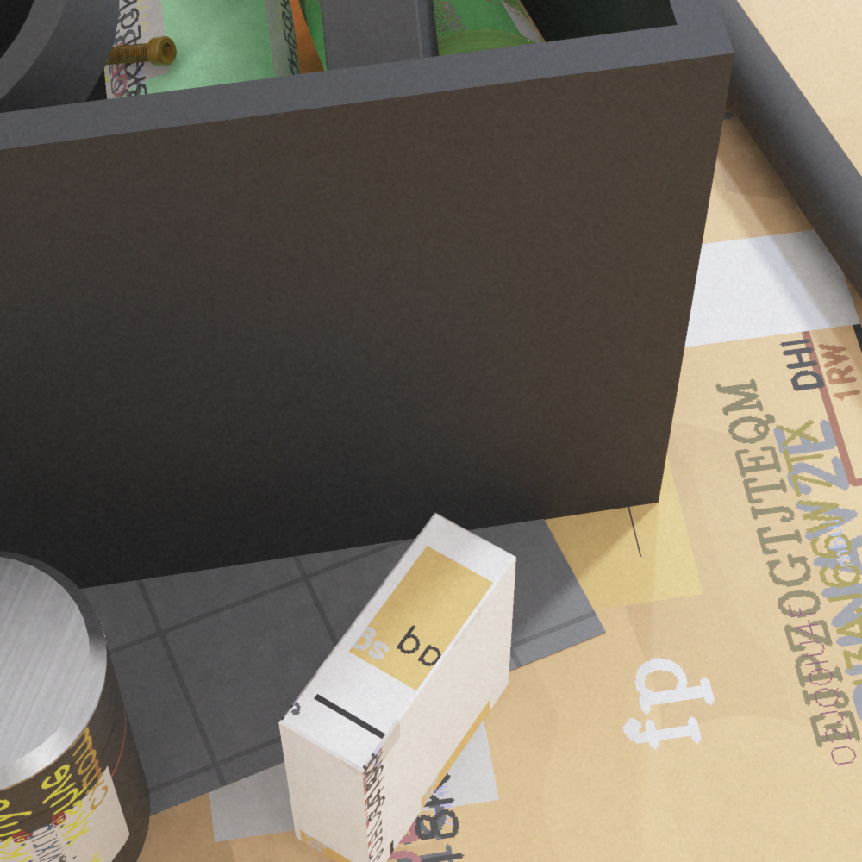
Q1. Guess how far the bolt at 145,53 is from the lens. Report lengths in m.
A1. About 0.676 m.

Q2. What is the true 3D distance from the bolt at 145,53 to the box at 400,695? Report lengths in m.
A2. About 0.233 m.

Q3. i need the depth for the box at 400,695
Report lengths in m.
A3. About 0.582 m.

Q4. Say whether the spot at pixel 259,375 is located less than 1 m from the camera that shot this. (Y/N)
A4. Y.

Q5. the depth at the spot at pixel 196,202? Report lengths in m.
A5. About 0.543 m.

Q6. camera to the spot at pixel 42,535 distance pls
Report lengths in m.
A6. About 0.665 m.

